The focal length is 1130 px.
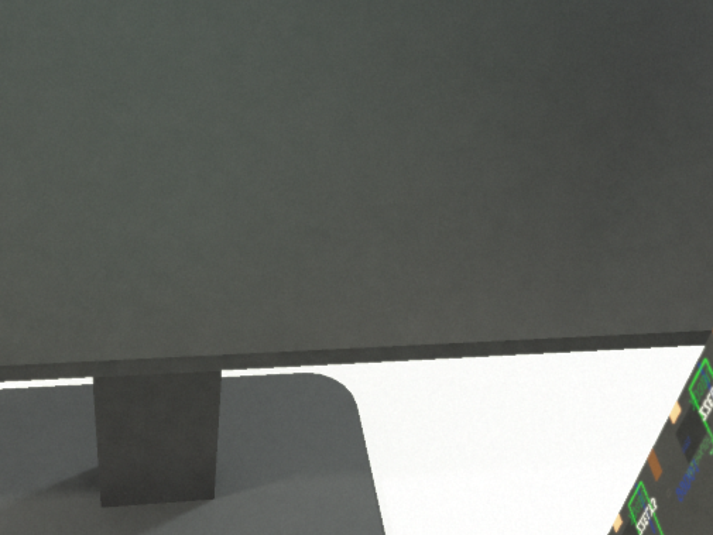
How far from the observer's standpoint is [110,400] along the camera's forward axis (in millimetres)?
490

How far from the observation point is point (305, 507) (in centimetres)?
56.1

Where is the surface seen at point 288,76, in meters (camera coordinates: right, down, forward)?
(-0.022, -0.063, 0.373)

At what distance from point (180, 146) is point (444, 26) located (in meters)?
0.097

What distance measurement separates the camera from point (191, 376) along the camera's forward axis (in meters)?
0.488

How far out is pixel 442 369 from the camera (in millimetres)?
651

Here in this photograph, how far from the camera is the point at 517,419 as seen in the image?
0.631 metres

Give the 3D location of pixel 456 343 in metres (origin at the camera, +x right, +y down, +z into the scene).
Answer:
(0.043, 0.033, 0.488)

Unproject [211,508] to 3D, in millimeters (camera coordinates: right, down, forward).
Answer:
(-71, 119, 554)

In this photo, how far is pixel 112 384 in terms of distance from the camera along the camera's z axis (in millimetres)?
483

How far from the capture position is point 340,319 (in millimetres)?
463

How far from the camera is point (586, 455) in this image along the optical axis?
2.033ft

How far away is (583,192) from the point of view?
1.428 feet
